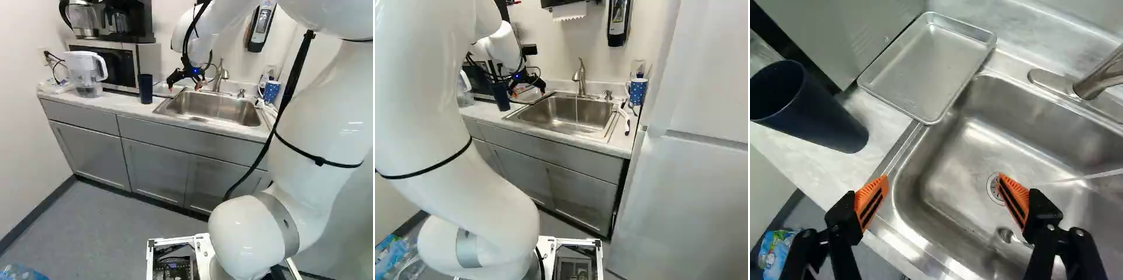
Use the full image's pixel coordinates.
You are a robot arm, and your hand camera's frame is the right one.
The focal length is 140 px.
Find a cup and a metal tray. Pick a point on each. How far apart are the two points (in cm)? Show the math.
Cup: at (815, 113), depth ≈ 18.0 cm
Metal tray: at (931, 65), depth ≈ 37.9 cm
Difference across the image ≈ 22.6 cm
Depth difference = 37.9 - 18.0 = 19.9 cm
Distance = √(difference across the image² + depth difference²) = √(22.6² + 19.9²) = 30.1 cm
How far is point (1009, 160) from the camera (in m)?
0.499
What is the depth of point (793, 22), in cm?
18.9
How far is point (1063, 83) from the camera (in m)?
0.341
